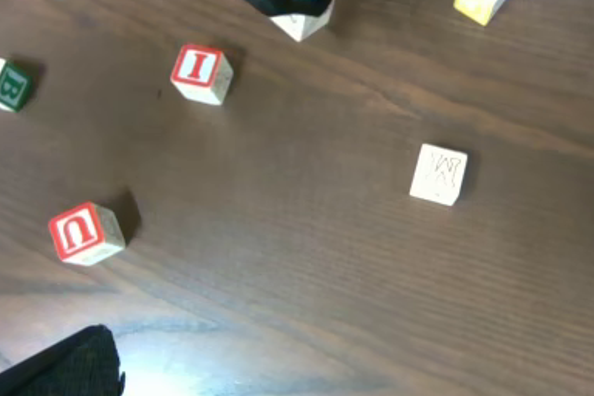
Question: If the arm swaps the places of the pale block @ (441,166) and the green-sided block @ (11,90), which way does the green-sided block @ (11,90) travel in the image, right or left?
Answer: right

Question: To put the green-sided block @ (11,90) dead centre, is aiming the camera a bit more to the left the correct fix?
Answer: yes

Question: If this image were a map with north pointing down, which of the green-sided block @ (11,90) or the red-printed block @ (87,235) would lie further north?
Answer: the red-printed block

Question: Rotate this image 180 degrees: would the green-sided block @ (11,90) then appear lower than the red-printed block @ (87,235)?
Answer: yes

